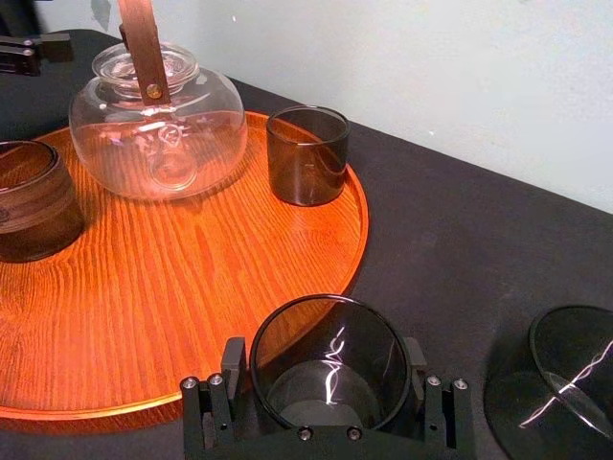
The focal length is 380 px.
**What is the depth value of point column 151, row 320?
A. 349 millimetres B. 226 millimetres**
B. 226 millimetres

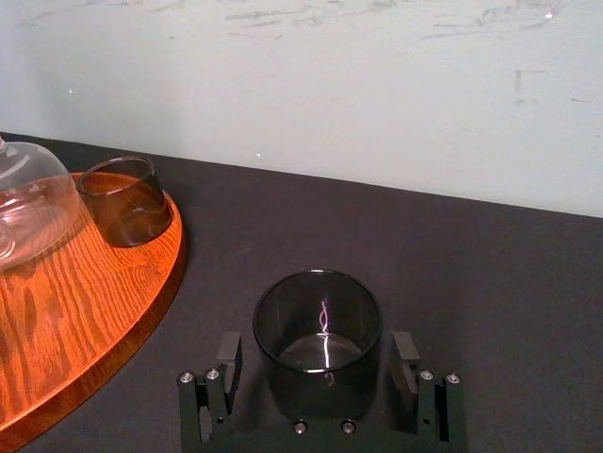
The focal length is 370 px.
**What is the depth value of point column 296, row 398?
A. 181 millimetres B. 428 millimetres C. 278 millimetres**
A. 181 millimetres

